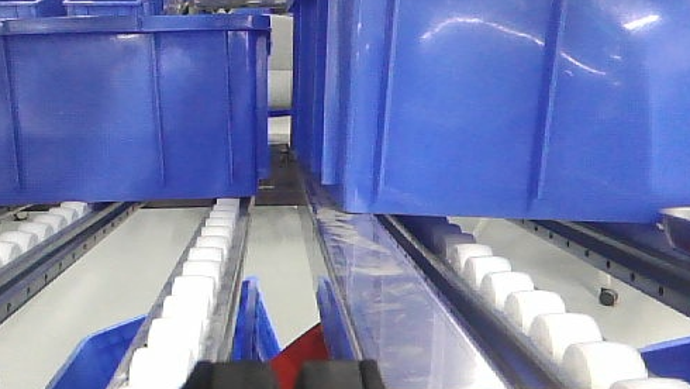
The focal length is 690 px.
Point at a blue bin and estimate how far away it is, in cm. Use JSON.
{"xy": [95, 109], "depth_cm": 63.4}
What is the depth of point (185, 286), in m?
0.368
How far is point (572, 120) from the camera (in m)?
0.449
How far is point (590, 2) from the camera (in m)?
0.427
